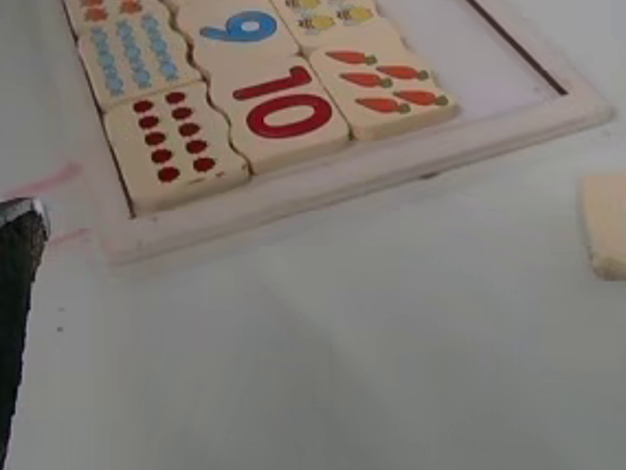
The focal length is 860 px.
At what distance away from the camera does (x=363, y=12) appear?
9.57 inches

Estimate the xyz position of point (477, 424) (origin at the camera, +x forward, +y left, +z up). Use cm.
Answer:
(15.8, -2.9, -3.4)

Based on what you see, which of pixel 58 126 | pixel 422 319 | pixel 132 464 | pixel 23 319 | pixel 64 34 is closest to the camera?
pixel 23 319

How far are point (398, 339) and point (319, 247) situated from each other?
28 mm

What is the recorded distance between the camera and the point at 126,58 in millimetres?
228

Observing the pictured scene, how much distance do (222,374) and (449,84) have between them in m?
0.101

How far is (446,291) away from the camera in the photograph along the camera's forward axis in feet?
0.586

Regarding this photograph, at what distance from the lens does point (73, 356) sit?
0.169 m

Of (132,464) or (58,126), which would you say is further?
(58,126)

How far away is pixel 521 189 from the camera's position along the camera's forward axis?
0.198m

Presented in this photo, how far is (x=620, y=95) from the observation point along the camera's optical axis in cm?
22.1

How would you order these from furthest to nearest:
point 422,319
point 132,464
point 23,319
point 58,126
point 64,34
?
point 64,34 → point 58,126 → point 422,319 → point 132,464 → point 23,319

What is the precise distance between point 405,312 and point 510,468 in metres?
0.037

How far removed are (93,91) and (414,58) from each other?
0.085 m

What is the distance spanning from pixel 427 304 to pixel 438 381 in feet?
0.058

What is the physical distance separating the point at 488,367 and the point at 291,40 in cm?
11.1

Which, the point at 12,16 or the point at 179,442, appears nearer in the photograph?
the point at 179,442

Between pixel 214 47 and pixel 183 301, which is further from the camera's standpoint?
pixel 214 47

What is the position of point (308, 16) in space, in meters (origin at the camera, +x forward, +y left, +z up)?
(0.241, 0.002, 0.062)

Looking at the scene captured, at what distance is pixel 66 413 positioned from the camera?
0.160 metres

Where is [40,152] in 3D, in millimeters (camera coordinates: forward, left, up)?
(206, 67, 20)

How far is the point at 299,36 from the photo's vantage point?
235 millimetres

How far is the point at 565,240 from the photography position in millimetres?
187
